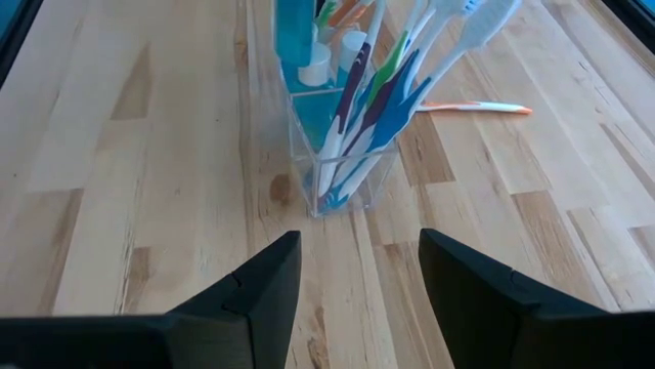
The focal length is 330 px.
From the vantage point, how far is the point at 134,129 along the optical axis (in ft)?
0.964

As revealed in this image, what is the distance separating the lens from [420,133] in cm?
31.5

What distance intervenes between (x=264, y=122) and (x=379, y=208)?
5.24 inches

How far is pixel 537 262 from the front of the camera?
0.841 ft

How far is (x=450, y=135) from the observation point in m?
0.317

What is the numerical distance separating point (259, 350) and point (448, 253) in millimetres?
51

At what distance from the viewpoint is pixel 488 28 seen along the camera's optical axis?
14.9 cm

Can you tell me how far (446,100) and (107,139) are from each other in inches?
12.67

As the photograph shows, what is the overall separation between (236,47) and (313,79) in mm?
176

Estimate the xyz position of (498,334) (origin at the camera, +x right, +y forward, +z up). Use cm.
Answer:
(3.2, 6.5, -3.0)

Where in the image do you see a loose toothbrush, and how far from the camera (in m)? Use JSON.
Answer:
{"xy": [473, 108], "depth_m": 0.335}

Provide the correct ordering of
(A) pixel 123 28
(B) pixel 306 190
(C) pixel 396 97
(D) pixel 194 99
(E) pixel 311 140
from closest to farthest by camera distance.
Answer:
(C) pixel 396 97 < (E) pixel 311 140 < (B) pixel 306 190 < (D) pixel 194 99 < (A) pixel 123 28

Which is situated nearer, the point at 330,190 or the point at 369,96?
the point at 369,96

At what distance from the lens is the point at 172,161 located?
0.919 ft

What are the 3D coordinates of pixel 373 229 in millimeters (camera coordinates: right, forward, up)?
(31, 262, -35)

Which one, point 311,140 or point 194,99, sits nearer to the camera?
point 311,140

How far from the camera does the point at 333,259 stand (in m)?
0.247

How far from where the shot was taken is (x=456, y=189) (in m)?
0.287
